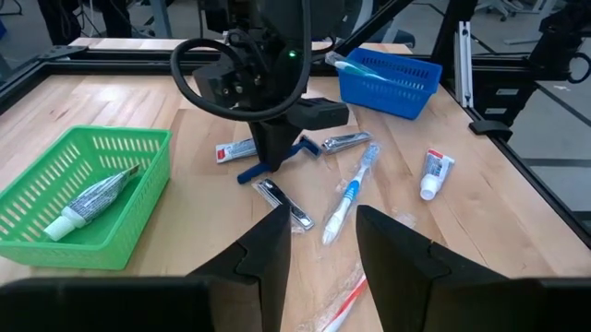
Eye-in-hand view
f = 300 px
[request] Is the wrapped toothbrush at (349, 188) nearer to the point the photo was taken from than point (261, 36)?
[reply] No
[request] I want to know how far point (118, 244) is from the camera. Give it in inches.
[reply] Around 9.4 in
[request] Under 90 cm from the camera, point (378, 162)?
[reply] Yes
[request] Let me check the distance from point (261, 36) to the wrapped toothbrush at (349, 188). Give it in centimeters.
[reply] Around 18.5 cm
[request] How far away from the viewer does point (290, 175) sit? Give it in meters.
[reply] Around 0.366 m
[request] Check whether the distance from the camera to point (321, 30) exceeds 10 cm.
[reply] Yes
